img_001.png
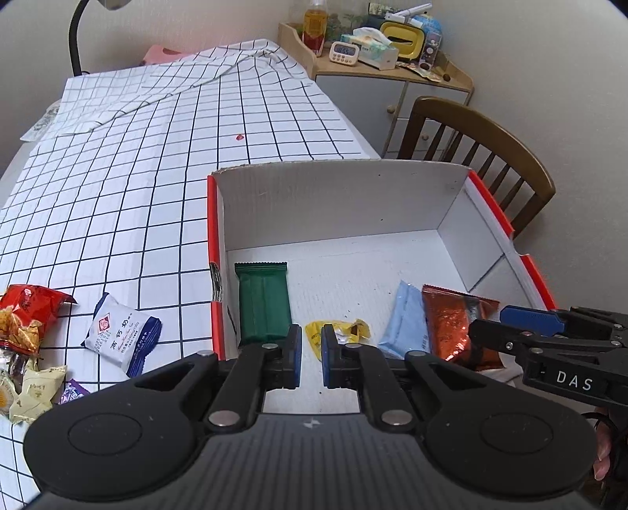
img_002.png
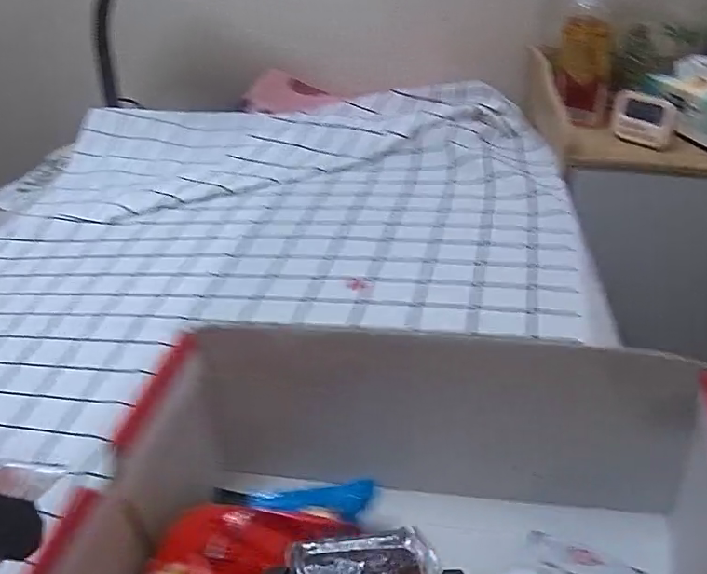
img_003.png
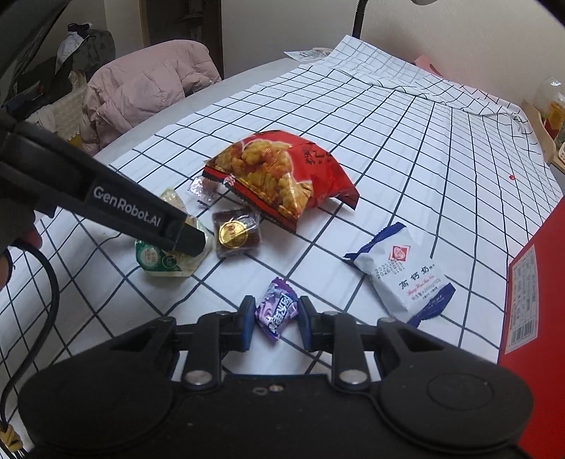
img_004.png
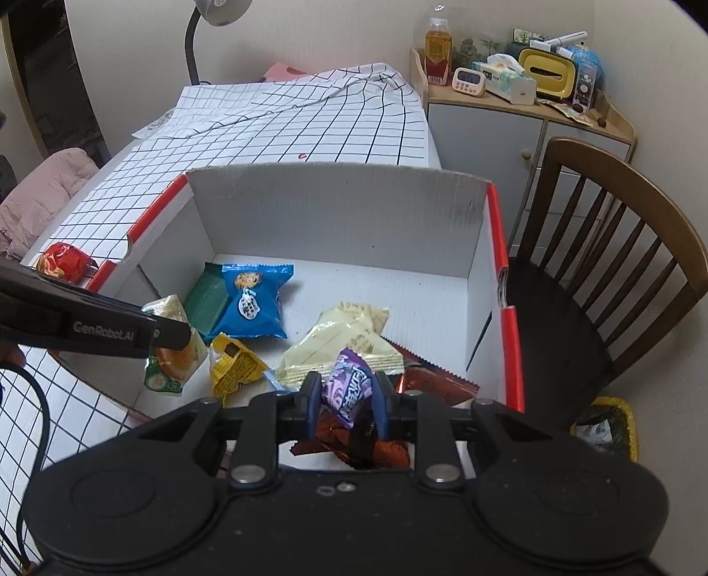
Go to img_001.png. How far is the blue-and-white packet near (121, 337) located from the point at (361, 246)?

27 centimeters

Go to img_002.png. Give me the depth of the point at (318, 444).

39 centimeters

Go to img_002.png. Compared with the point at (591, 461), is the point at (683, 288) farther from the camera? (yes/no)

Yes

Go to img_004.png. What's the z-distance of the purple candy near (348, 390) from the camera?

14 centimeters

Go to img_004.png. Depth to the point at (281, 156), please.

50 centimeters

